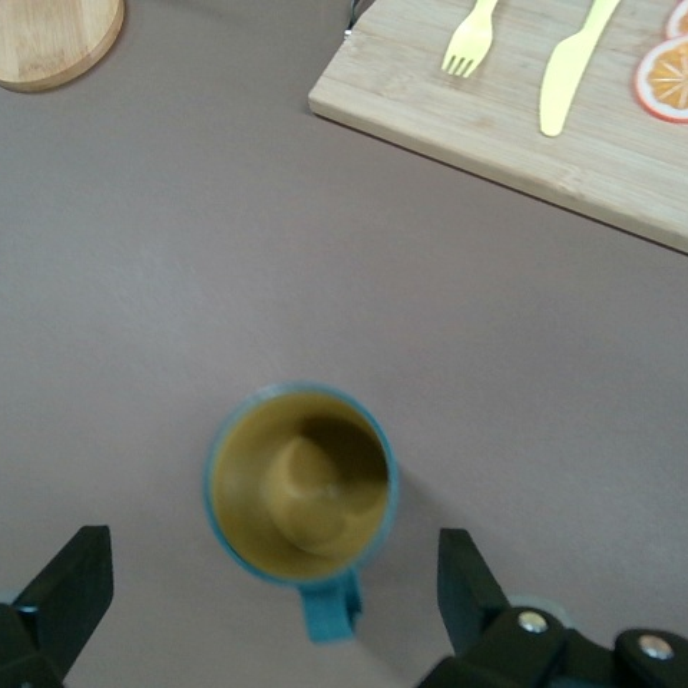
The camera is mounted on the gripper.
Input: How much further along its pointing direction must the tool tip go to reach the level of the cup seen at [300, 479]?
Output: 15 cm
